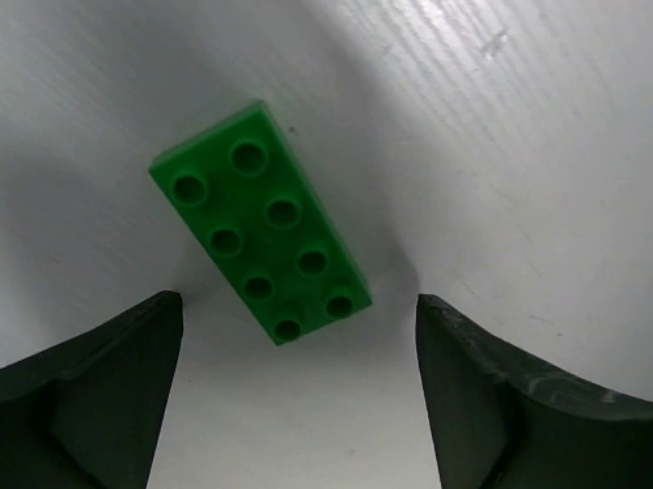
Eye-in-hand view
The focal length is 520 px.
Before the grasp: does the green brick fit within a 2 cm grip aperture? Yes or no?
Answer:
no
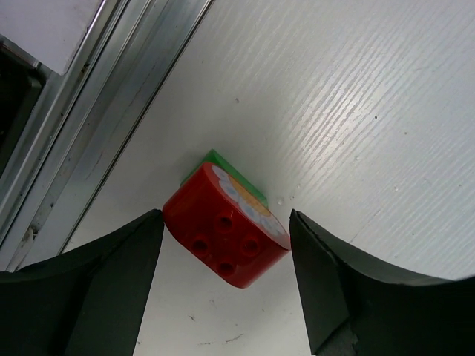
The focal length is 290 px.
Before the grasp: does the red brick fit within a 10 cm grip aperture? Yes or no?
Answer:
yes
